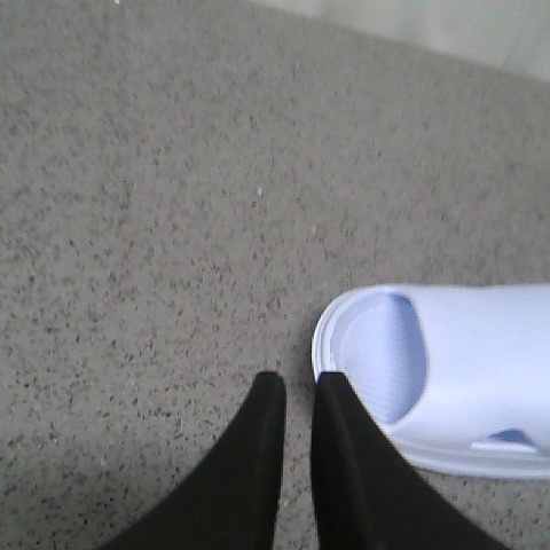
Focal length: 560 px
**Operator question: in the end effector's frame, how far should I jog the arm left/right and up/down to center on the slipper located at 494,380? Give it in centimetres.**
8.6 cm right and 6.9 cm down.

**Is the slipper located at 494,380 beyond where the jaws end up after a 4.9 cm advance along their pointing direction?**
Yes.

